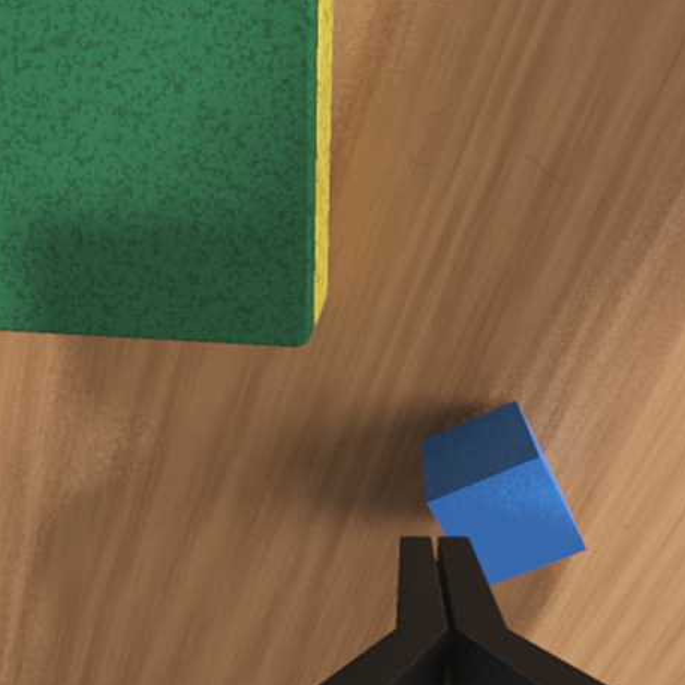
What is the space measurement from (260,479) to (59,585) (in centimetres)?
7.4

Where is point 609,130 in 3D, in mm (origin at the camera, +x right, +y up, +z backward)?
(57, 45, -125)

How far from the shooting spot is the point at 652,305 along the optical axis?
0.138m

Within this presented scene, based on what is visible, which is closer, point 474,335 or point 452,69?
point 452,69

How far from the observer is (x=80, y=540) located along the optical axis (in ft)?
0.580

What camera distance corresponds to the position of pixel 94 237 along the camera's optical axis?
112 millimetres

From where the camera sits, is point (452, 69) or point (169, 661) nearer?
point (452, 69)

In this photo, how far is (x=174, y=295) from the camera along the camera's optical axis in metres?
0.115

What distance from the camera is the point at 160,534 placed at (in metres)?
0.174

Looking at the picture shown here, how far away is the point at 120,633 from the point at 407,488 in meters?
0.102

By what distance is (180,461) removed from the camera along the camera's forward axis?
164 mm

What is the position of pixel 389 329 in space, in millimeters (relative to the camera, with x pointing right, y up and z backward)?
(11, 3, -146)

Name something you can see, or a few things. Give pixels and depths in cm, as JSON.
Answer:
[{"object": "block", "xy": [498, 494], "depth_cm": 12.9}, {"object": "sponge", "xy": [133, 136], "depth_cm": 10.5}]

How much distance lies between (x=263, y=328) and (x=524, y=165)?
6.7cm

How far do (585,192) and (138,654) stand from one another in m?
0.184

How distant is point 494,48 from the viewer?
12.2 centimetres

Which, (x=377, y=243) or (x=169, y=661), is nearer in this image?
(x=377, y=243)

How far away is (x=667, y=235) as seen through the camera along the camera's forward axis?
0.434 feet
